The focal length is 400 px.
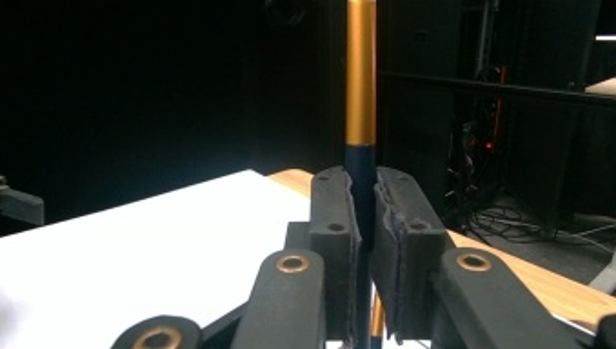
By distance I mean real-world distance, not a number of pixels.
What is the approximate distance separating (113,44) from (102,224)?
0.698 metres

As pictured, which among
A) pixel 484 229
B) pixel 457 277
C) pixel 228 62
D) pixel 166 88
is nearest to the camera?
pixel 457 277

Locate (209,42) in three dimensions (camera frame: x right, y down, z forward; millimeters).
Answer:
(-299, -404, 1228)

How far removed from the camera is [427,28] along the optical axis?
4.734 feet

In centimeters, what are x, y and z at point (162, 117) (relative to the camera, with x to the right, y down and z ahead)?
(-42.3, -16.7, 117.4)

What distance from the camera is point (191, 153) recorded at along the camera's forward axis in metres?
1.254

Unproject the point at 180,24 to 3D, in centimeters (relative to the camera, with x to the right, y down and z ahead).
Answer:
(-36.8, -43.6, 116.5)

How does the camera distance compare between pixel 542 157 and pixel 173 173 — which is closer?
pixel 173 173

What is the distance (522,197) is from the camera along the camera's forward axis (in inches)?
70.92

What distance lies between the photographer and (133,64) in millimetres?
1097

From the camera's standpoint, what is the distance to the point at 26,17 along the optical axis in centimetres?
93.9

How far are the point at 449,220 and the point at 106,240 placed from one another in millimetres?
1509

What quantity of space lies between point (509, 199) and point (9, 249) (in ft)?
6.668

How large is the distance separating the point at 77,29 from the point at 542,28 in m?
1.649

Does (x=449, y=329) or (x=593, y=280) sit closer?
(x=449, y=329)

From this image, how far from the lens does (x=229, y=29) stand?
49.71 inches

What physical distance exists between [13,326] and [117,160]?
816 millimetres

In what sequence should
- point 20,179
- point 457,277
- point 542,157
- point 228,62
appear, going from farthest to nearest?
point 542,157, point 228,62, point 20,179, point 457,277

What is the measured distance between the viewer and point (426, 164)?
63.87 inches

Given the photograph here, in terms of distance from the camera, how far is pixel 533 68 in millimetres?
1636

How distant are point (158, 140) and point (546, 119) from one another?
148.2 cm

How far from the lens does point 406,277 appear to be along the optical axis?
0.077 metres

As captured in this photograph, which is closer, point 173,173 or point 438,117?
point 173,173
